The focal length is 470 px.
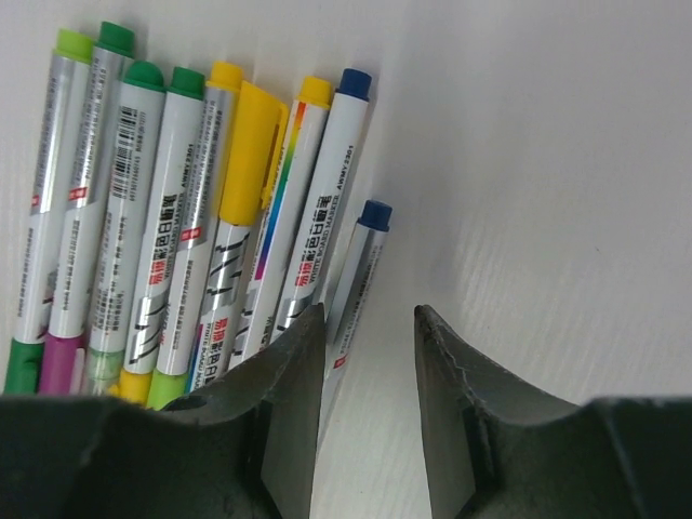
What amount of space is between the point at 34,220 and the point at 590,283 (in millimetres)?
181

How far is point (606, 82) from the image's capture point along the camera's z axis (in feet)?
0.451

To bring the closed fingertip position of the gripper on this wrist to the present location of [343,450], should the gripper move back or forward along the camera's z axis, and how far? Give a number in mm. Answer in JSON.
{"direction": "forward", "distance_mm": 24}

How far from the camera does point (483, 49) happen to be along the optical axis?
0.453ft

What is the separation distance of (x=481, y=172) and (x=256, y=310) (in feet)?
0.277

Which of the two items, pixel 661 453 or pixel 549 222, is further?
pixel 549 222

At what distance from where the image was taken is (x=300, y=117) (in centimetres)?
13.8

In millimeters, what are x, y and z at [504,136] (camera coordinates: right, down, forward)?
(50, -38, 143)

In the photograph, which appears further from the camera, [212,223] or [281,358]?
[212,223]

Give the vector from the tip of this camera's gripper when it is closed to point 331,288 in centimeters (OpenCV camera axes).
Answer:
(-1.2, -0.8, 0.4)

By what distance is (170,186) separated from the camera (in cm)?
14.5

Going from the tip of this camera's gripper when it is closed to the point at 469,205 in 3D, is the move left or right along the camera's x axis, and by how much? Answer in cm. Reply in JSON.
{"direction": "right", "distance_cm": 3.3}

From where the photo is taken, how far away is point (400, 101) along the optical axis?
14.3cm

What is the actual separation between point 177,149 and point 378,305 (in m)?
0.080

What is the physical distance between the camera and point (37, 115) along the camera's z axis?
153 millimetres

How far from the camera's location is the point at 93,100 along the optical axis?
0.461ft

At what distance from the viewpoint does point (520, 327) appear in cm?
15.7

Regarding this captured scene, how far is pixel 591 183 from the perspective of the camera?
14.4 cm

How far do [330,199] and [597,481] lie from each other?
11.7cm

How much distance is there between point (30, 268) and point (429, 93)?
0.138 meters

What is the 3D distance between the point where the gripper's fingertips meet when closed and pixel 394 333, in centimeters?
1.7

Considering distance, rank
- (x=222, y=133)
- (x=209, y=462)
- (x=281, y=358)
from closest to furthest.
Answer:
1. (x=209, y=462)
2. (x=281, y=358)
3. (x=222, y=133)

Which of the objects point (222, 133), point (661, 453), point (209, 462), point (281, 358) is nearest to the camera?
point (661, 453)

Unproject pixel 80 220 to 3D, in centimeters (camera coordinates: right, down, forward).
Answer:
(-8.2, -1.2, 14.9)

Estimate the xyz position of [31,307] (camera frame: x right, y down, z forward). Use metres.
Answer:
(-0.102, 0.016, 0.158)

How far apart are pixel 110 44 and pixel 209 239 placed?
62 millimetres

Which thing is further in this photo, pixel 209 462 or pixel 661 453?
pixel 209 462
